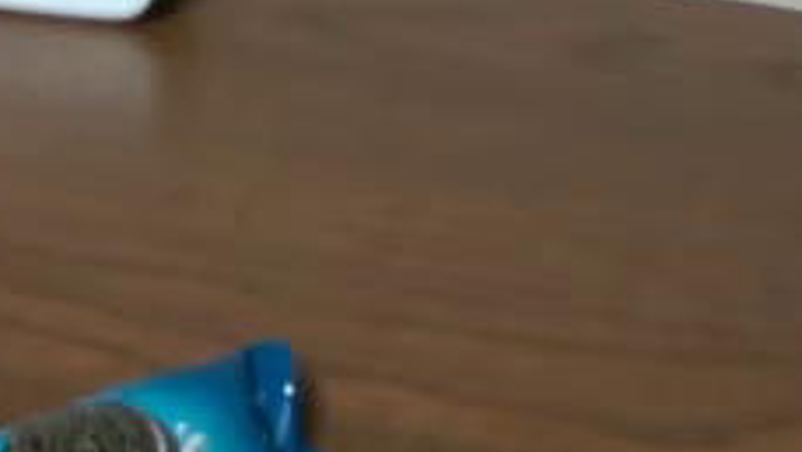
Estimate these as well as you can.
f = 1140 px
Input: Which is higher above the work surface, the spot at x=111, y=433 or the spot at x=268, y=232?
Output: spot at x=111, y=433
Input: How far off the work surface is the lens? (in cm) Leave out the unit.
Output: 24.1
